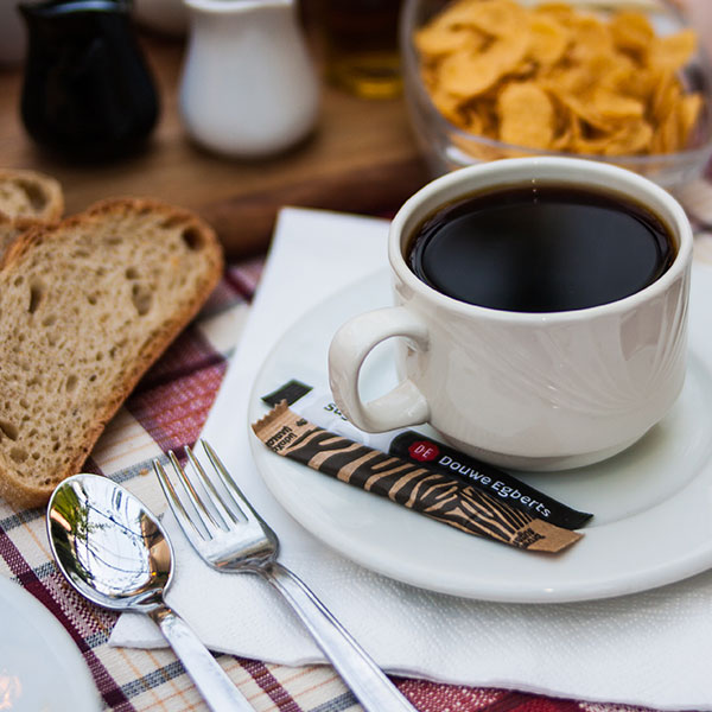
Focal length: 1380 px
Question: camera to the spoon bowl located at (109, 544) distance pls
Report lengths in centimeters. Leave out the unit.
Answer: 39.7

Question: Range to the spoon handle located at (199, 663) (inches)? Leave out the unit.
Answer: 14.4

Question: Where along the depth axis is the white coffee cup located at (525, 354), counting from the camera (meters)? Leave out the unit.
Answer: 0.369

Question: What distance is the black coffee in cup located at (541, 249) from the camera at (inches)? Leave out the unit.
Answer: 16.0

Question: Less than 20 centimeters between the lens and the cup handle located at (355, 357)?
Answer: No

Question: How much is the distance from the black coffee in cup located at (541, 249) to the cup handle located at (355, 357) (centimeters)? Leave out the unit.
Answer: 7.1

